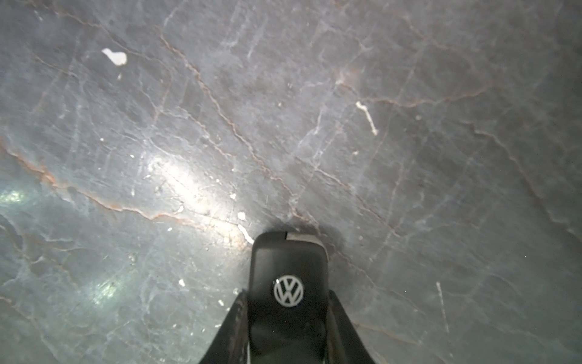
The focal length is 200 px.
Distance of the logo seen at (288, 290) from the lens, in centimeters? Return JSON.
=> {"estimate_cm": 8.0}
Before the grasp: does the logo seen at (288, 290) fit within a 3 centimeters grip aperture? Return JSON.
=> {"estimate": true}
